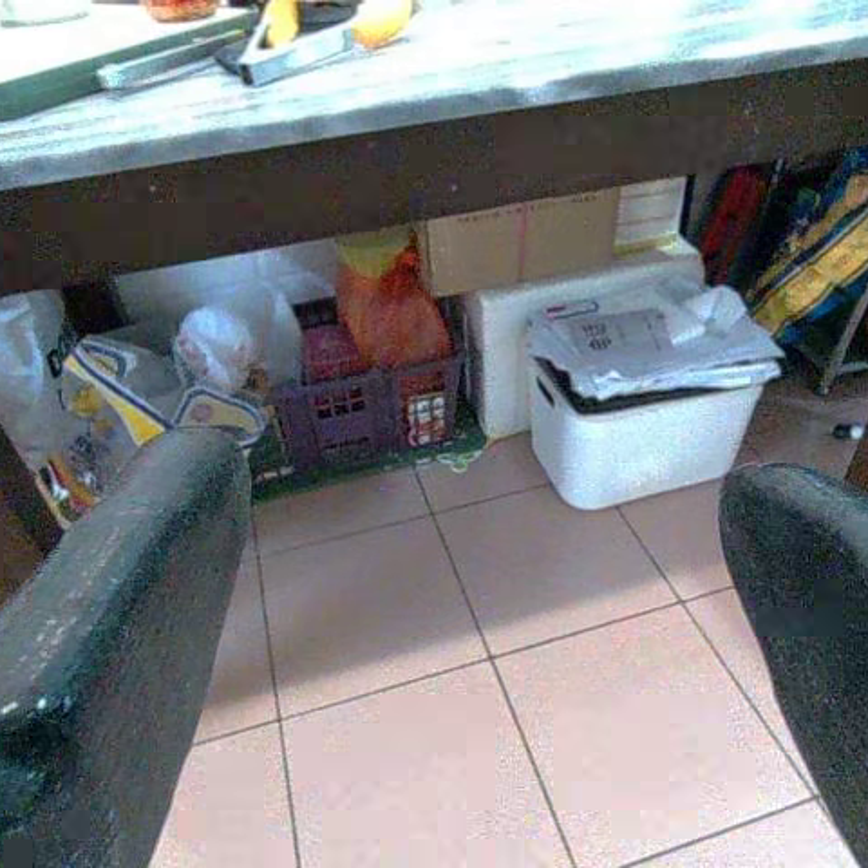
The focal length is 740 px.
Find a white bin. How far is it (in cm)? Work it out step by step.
Pixel: (604, 460)
Opposite edges: (532, 432), (735, 454)
Span in pixels = sqrt((735 - 532)^2 + (454 - 432)^2) = 204 px
Physical span ≈ 29.8 cm
Distance = focal length * physical span / span in pixels = 740 * 29.8 / 204 = 108.1 cm
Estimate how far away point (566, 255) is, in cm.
107.0
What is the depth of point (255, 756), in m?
0.834
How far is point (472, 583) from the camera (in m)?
0.996
